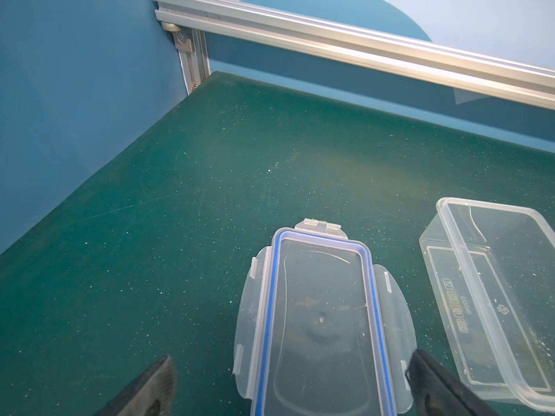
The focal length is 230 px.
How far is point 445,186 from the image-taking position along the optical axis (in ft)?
0.888

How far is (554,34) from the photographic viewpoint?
285 millimetres

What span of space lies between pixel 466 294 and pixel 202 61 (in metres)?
0.442

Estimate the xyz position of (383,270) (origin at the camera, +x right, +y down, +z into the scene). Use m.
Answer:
(0.091, 0.051, 0.191)

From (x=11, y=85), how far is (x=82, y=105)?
5.3 cm

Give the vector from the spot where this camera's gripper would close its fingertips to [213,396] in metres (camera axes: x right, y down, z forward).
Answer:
(-0.042, 0.046, 0.040)

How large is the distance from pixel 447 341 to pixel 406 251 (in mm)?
73

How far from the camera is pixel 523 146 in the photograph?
344 mm

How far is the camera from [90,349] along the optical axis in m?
0.145

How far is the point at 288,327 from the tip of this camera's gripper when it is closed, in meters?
0.069

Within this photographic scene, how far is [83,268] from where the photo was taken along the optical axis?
0.590 feet

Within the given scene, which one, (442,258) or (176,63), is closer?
(442,258)

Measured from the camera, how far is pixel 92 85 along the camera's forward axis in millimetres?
270

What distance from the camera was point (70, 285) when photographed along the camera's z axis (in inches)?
6.73

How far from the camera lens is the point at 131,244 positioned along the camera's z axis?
19.5 centimetres

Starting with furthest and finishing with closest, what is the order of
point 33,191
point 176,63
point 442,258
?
1. point 176,63
2. point 33,191
3. point 442,258

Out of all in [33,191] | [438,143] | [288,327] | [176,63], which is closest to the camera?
[288,327]

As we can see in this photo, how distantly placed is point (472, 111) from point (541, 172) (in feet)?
0.397

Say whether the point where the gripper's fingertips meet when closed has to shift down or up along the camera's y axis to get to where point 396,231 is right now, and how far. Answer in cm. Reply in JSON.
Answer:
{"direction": "up", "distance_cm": 3.5}

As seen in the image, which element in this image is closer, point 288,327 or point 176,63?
point 288,327

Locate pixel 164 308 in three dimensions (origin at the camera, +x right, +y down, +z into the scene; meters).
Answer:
(-0.078, 0.066, 0.163)

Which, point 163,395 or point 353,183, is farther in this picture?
point 353,183

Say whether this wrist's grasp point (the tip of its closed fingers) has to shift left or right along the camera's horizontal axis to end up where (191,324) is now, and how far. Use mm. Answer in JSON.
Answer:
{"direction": "left", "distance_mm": 63}

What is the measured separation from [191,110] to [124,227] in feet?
0.626

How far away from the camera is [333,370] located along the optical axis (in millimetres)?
141

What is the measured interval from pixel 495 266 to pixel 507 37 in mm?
286

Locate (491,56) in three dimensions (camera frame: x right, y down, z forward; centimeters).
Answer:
(27.5, -18.0, 29.8)
